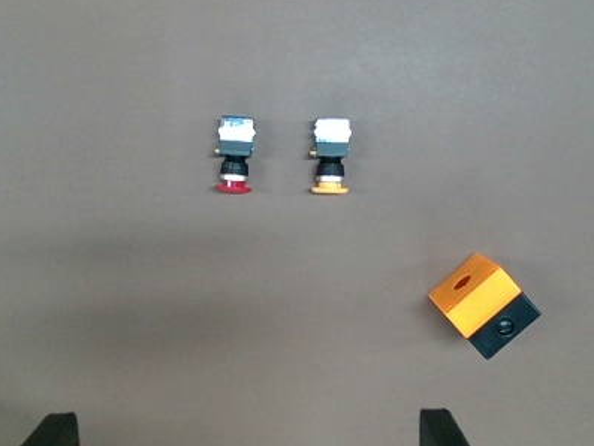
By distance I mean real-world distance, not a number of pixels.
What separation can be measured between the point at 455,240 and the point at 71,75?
1.468 ft

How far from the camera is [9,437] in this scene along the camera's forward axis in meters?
0.659

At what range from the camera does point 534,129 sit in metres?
0.618

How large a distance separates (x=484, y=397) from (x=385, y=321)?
0.147m

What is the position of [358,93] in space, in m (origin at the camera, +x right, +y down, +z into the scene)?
(0.064, -0.136, 0.609)

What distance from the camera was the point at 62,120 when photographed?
60.8 centimetres

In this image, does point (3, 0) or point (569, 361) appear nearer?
point (3, 0)

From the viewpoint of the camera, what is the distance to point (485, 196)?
628 mm

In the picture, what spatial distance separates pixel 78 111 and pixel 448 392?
512mm

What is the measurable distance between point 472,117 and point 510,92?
1.91 inches

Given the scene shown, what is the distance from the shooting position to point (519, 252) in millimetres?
638

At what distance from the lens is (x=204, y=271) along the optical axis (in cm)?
63.5

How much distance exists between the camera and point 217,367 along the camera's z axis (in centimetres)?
65.3

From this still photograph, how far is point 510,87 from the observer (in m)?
0.611

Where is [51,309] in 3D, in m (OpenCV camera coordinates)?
(-0.272, 0.095, 0.638)

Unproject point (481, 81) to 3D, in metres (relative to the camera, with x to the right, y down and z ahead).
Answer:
(0.194, -0.149, 0.609)

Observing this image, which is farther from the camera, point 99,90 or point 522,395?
point 522,395

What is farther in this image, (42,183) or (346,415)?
(346,415)

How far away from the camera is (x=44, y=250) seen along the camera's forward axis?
0.628 meters

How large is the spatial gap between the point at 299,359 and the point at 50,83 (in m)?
0.404

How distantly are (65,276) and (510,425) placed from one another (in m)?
0.531
